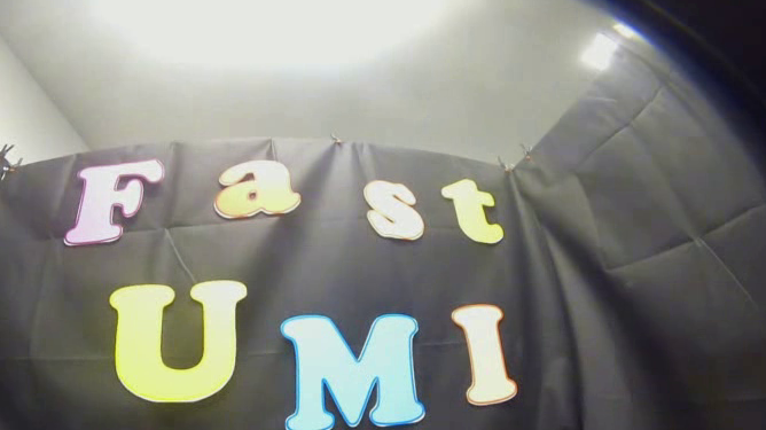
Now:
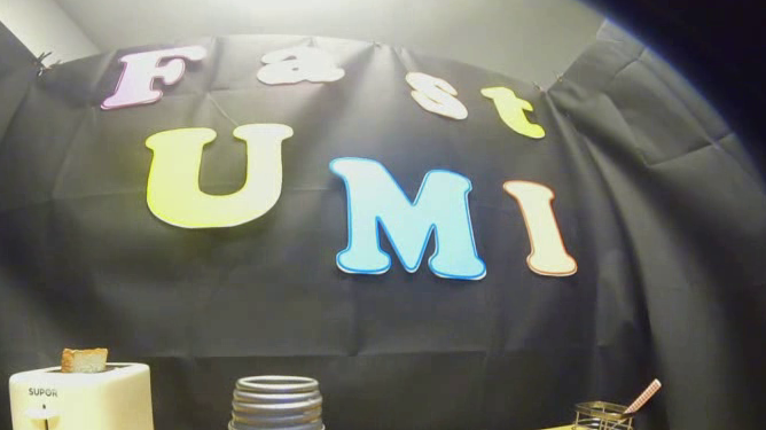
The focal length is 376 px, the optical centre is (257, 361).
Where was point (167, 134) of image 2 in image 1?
[129, 291]
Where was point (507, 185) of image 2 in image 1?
[455, 313]
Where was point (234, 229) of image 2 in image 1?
[196, 402]
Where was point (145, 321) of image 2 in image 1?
out of view
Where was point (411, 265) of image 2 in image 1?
[353, 420]
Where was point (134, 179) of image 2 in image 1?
[102, 343]
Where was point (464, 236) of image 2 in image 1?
[406, 383]
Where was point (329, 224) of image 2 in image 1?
[280, 388]
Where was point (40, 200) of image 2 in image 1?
[20, 351]
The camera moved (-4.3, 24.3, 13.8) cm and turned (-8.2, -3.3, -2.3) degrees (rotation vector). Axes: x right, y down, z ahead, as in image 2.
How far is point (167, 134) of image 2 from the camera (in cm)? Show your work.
In image 1: (129, 291)
Lens distortion: too large to triangulate
Estimated depth ≈ 65.2 cm
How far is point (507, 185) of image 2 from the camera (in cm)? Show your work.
In image 1: (455, 313)
Lens distortion: too large to triangulate
Estimated depth ≈ 64.3 cm
